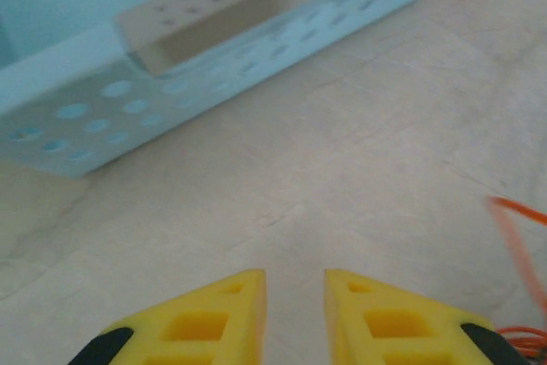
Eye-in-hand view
Query: Distance of the blue basket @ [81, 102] from the lens?
(a) 7.8 inches
(b) 2.2 inches
(c) 4.1 inches
Result: c
Query: left or right of the gripper, the blue basket?
(a) right
(b) left
Result: b
Query: Tell me the up/down offset of the blue basket relative to the end effector's line of sight in the wrist image.
(a) 1.5 inches up
(b) 1.5 inches down
Result: a
